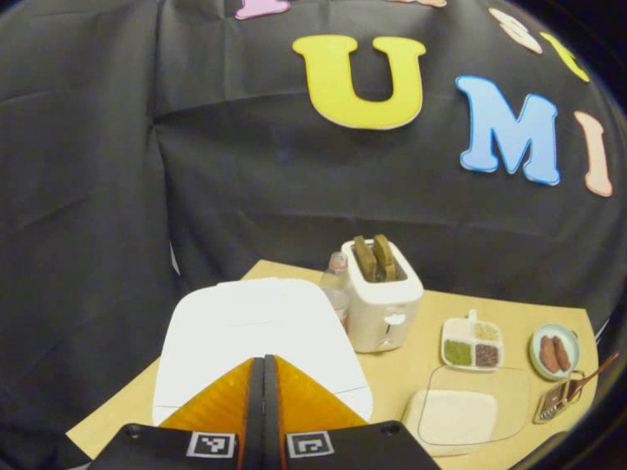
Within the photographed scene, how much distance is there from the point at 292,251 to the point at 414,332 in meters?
0.470

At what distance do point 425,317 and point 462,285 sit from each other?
0.248 meters

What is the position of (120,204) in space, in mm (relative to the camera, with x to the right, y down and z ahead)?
(-589, -118, 651)

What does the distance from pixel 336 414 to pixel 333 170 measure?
2.234ft

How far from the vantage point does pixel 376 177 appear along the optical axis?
2.248 ft

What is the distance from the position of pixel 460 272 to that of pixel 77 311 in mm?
1175

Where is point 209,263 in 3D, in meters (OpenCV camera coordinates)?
(-0.402, 0.126, 0.956)

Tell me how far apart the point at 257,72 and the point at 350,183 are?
45.3 centimetres

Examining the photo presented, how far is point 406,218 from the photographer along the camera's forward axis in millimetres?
713

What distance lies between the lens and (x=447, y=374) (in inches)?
16.77

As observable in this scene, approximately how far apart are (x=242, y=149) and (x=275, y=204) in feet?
0.706

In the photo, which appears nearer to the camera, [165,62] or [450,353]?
[450,353]

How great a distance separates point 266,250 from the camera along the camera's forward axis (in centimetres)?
86.4

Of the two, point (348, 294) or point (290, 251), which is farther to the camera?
point (290, 251)

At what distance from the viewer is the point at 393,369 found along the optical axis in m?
0.461

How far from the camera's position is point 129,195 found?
0.680m

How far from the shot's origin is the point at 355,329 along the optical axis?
0.491m

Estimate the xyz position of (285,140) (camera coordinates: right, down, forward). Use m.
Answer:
(-0.070, -0.301, 0.693)

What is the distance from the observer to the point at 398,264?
53.6 cm

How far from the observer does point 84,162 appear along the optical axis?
50.6 cm

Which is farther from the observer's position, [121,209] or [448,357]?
[121,209]
